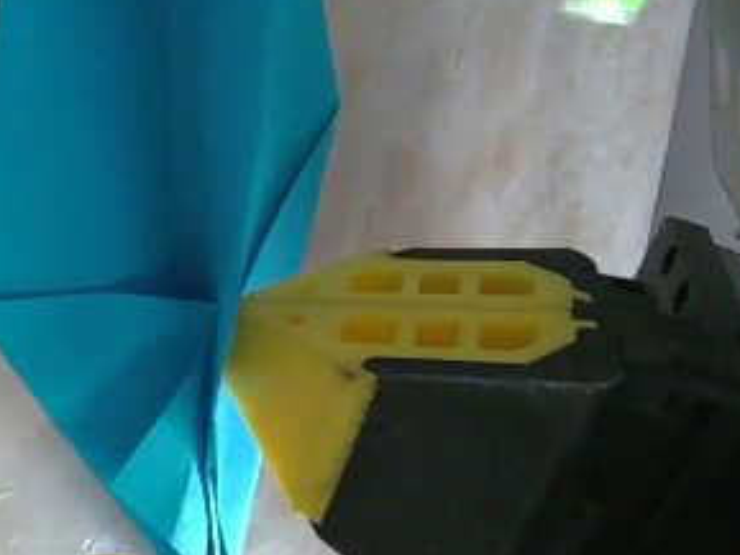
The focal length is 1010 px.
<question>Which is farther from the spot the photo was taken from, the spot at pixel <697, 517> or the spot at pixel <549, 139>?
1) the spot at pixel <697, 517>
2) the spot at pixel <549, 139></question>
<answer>2</answer>
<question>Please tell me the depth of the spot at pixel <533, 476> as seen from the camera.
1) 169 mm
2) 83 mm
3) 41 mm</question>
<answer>1</answer>
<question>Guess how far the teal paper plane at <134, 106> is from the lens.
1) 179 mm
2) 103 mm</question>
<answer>1</answer>
